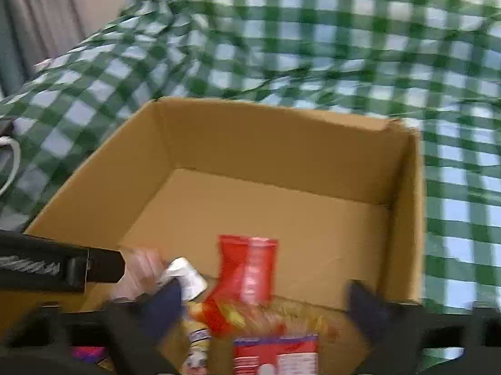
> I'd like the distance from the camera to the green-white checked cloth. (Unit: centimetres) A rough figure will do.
40 centimetres
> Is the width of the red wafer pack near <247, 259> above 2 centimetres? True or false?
True
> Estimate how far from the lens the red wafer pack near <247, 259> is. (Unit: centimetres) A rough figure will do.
30 centimetres
